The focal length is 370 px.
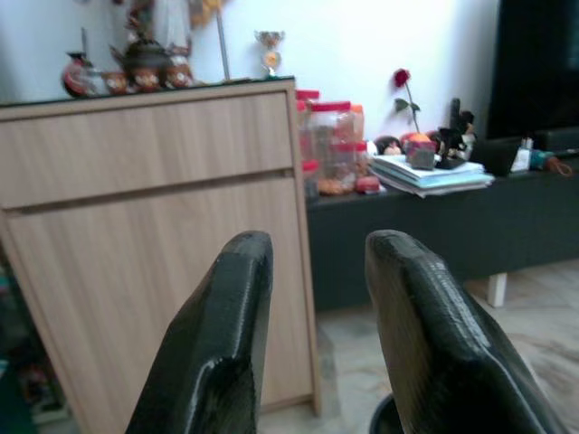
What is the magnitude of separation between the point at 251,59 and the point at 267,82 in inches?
22.59

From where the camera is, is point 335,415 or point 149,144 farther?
point 335,415

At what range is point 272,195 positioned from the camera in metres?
0.774

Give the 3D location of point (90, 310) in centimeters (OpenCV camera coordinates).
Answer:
(-42.0, 20.2, 76.3)

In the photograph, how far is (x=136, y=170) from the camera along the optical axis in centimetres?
69.2

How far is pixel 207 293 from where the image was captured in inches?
2.68

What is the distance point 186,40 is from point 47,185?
0.510 metres

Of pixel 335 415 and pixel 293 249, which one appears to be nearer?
pixel 293 249

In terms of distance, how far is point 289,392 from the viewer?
95.9 centimetres

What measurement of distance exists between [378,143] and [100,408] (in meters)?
1.130

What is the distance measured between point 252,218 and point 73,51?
2.506ft

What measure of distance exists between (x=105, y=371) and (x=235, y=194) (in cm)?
49.6

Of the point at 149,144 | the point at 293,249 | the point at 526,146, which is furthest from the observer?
the point at 526,146

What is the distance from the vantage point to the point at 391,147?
129.2cm

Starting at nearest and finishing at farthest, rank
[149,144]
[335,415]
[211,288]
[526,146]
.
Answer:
[211,288], [149,144], [335,415], [526,146]

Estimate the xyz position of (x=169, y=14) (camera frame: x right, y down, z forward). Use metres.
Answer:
(-0.296, -0.477, 0.886)

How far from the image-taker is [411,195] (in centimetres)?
101.9

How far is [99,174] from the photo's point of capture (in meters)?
0.679

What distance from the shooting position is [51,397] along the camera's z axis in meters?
1.041

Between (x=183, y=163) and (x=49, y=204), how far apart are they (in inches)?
9.94

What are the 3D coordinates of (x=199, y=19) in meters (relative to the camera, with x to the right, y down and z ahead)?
(-0.280, -0.580, 1.103)

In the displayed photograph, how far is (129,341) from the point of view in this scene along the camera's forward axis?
0.807 meters

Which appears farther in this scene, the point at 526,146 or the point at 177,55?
the point at 526,146
